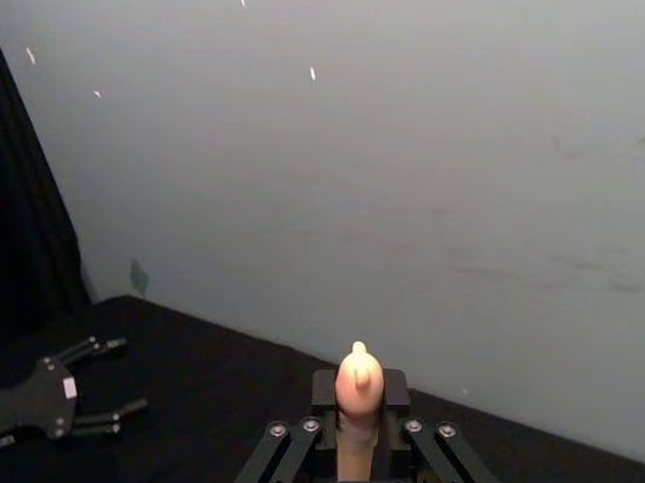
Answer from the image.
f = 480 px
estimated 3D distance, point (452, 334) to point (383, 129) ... 0.224 metres
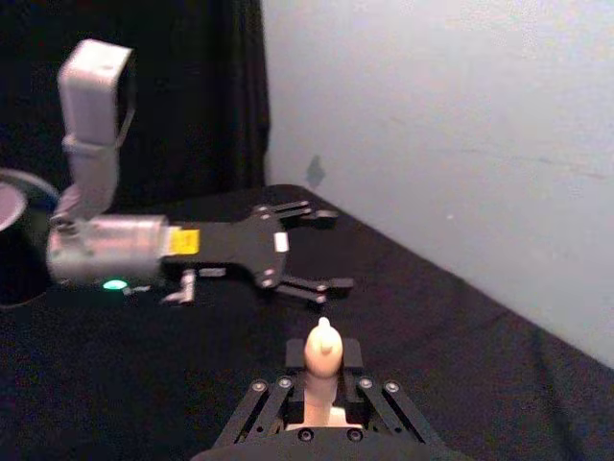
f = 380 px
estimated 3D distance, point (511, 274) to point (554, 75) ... 0.220 metres
